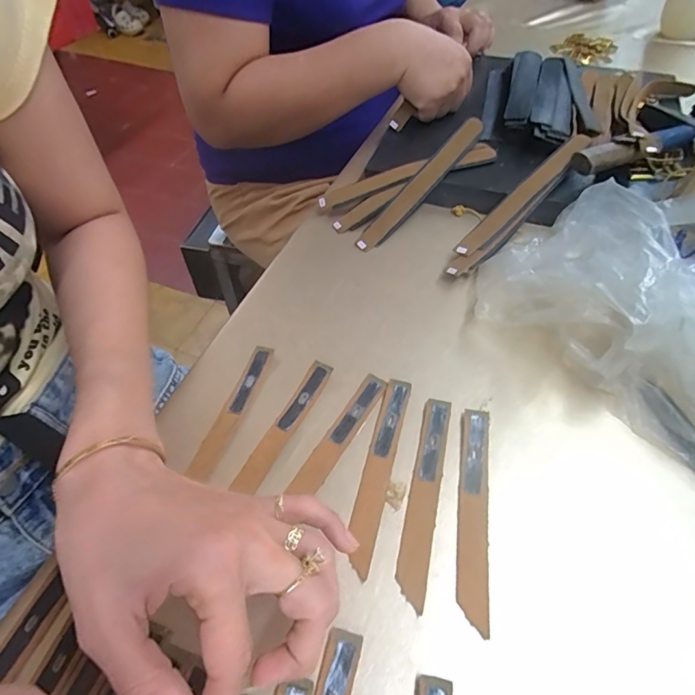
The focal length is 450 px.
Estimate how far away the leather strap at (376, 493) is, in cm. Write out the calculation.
Edges: (397, 380), (354, 570)
Physical size ≈ 12.2 cm
Apparent size = √((397 − 354)² + (570 − 380)²) = 195 px
Depth = focal length × physical size / apparent size = 450 × 12.2 / 195 = 28.2 cm
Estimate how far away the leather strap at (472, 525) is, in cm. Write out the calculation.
Edges: (473, 410), (473, 627)
Physical size ≈ 12.7 cm
Apparent size = 627 − 410 = 217 px
Depth = focal length × physical size / apparent size = 450 × 12.7 / 217 = 26.3 cm
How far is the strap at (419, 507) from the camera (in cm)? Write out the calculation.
Edges: (436, 400), (408, 602)
Physical size ≈ 12.3 cm
Apparent size = √((436 − 408)² + (602 − 400)²) = 204 px
Depth = focal length × physical size / apparent size = 450 × 12.3 / 204 = 27.1 cm
